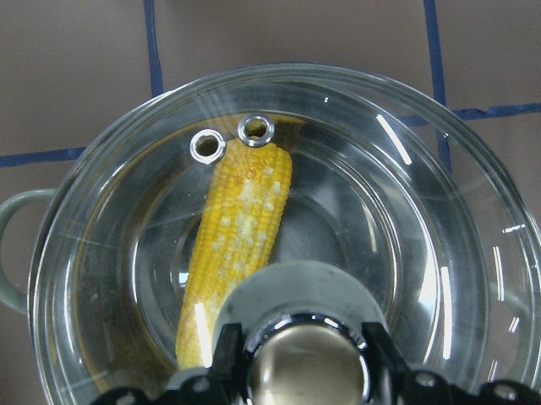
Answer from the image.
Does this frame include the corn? Yes
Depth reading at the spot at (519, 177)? Roughly 33.7 cm.
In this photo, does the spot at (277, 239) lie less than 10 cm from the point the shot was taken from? No
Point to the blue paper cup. I can't find the blue paper cup in this picture.
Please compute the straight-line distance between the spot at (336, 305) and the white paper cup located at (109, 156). This photo doesn't show any white paper cup.
